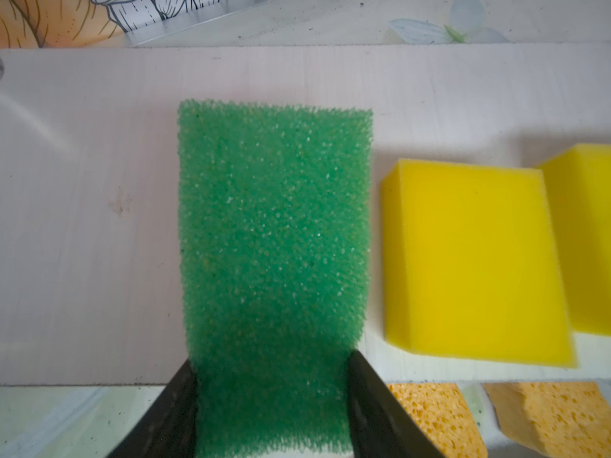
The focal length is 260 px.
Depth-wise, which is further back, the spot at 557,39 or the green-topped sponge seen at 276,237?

The spot at 557,39 lies farther out.

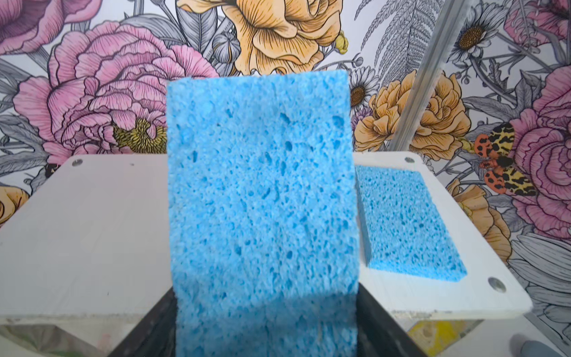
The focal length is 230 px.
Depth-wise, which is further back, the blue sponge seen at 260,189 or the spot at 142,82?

The spot at 142,82 lies farther out.

